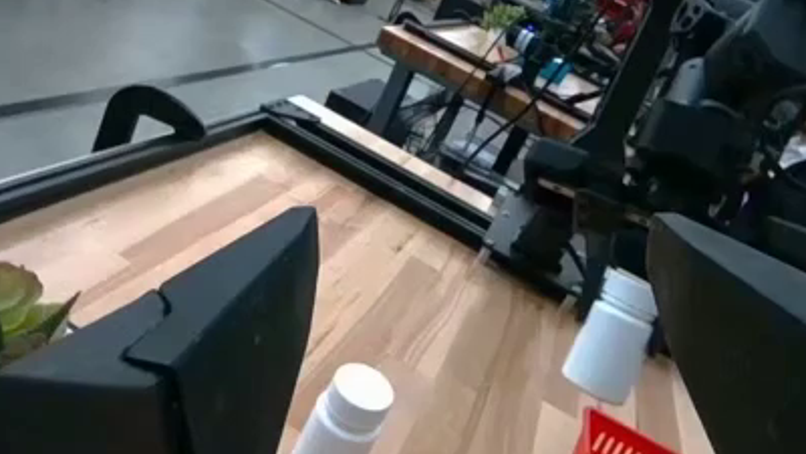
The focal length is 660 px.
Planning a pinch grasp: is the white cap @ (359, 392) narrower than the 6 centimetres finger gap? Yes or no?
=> Yes
